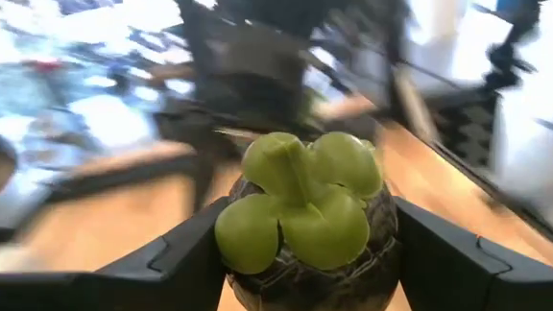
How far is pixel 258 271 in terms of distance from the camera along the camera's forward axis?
81mm

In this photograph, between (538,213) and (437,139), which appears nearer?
(538,213)

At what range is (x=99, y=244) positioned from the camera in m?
0.482

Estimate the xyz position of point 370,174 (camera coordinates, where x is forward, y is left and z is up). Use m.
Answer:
(0.085, -0.026, -0.005)

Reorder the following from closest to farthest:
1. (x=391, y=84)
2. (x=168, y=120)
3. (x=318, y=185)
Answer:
(x=318, y=185) → (x=168, y=120) → (x=391, y=84)

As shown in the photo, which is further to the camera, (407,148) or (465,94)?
(465,94)

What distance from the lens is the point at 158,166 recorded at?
25.39 inches

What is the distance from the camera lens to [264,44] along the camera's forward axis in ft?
0.650

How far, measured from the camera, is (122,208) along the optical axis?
1.844 ft

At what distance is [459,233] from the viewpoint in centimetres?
7.5

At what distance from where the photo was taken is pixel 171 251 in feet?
0.216

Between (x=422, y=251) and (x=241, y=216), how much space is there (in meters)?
0.048

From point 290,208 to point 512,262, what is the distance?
5.0 centimetres

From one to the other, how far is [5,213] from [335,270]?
738 mm

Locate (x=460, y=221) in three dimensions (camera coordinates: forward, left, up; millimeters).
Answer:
(367, -223, -80)

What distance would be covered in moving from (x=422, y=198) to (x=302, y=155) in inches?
15.38

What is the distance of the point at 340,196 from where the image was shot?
0.082 meters

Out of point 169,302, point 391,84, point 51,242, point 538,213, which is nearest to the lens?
point 169,302

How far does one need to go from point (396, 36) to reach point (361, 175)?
1.842 feet

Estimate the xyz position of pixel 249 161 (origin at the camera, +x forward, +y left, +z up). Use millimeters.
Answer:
(90, 8, -2)

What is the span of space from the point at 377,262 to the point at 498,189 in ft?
1.331

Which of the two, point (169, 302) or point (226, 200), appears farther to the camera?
point (226, 200)

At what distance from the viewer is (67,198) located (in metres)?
0.636
